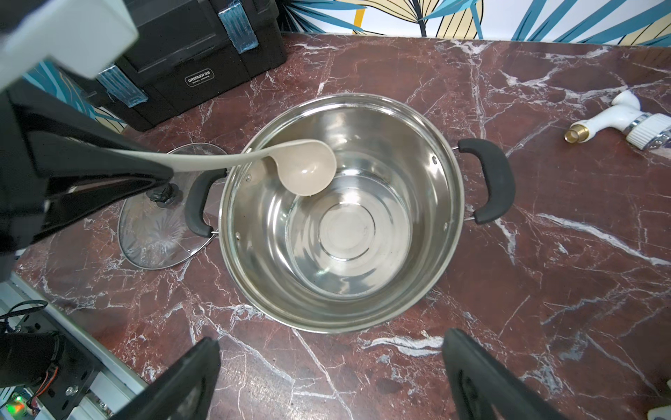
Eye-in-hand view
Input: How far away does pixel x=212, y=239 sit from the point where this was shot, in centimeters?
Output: Maybe 39.9 cm.
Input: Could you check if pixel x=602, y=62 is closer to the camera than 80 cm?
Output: yes
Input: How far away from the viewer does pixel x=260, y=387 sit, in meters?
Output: Somewhere near 0.297 m.
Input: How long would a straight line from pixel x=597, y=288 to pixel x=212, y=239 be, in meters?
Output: ~0.521 m
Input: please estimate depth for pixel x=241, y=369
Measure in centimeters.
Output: The depth is 31.0 cm.
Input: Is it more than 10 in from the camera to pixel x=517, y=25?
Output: yes
